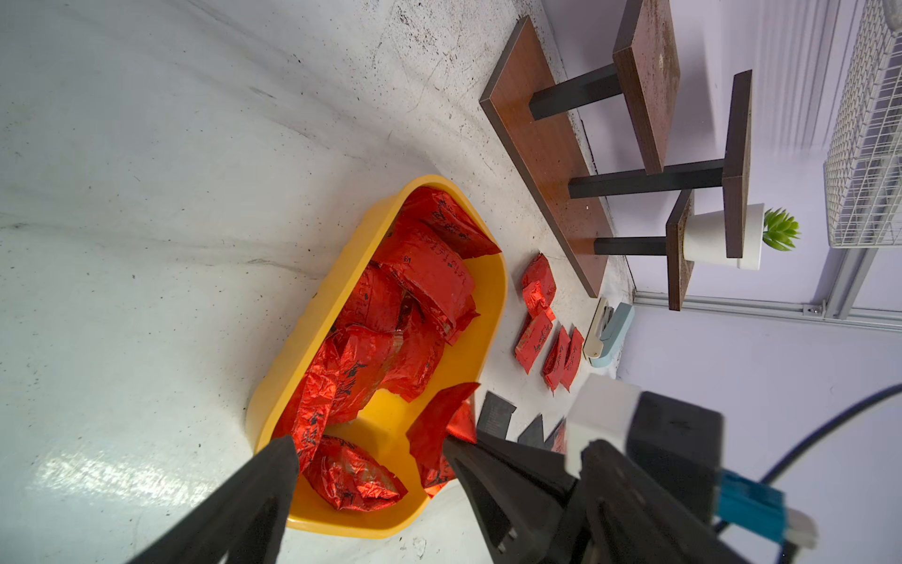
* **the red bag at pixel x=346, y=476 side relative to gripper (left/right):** Left.
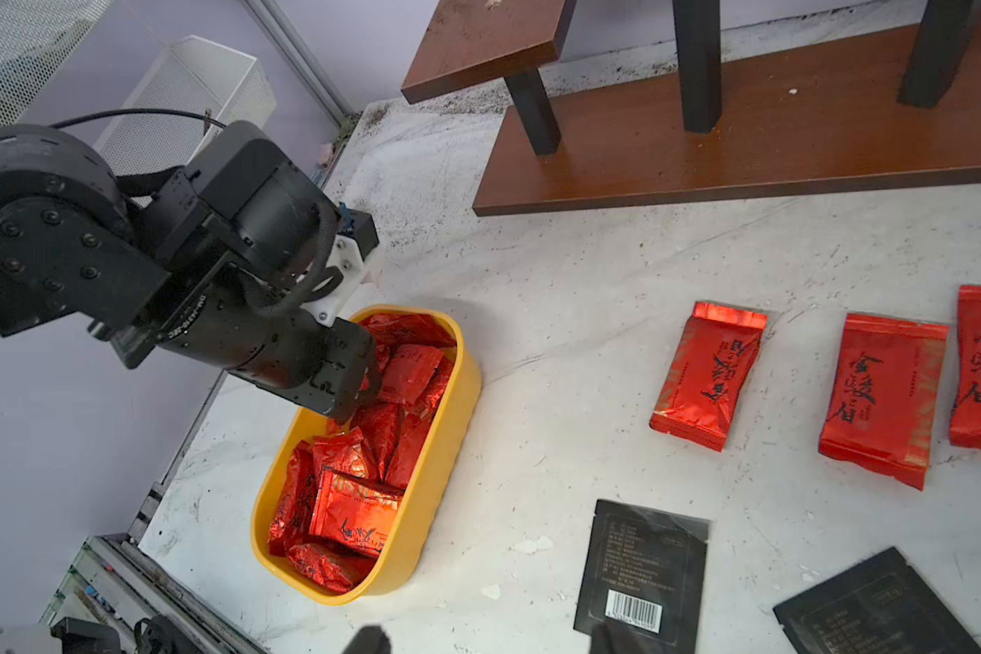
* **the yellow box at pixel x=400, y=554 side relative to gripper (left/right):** Left.
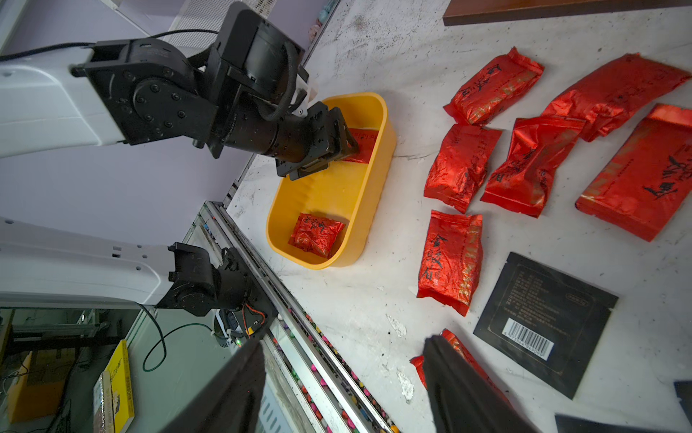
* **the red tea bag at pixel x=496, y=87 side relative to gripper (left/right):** Right.
